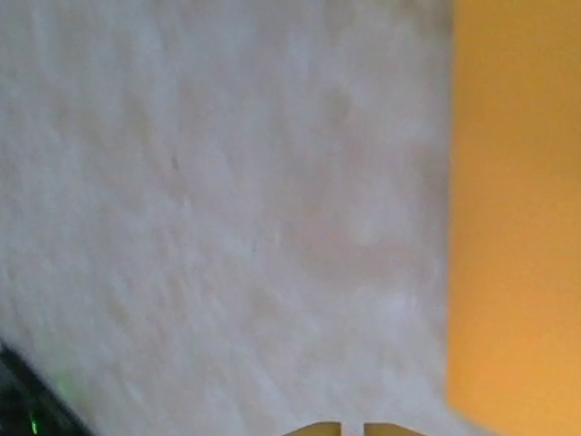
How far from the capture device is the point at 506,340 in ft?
0.52

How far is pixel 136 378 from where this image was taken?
33.1 centimetres

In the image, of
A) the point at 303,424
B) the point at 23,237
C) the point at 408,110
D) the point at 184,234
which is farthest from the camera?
the point at 23,237

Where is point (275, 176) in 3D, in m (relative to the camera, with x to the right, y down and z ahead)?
(-0.005, -0.015, 0.219)

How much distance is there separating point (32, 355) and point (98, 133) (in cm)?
21.4

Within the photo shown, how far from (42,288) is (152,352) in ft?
0.44

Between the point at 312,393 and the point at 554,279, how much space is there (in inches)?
4.33

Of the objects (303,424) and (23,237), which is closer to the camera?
(303,424)

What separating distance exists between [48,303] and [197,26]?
24.5 cm

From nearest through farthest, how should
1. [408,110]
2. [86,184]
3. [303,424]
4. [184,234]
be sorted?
[408,110], [303,424], [184,234], [86,184]

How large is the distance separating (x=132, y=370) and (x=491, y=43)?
26.3 centimetres

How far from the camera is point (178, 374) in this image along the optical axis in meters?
0.30

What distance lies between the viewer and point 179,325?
0.943ft

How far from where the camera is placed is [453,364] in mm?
174

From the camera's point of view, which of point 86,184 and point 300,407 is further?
point 86,184

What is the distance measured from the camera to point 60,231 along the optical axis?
37.1 centimetres

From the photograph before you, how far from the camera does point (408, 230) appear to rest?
0.583 feet

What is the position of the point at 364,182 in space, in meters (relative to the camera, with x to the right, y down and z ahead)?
(0.023, -0.011, 0.188)

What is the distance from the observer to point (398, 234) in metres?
0.18

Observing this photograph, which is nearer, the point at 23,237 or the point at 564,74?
the point at 564,74

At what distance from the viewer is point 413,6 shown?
0.538 feet

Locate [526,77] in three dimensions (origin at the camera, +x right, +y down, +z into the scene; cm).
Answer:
(5.8, -3.5, 14.3)

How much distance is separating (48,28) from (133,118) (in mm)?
94
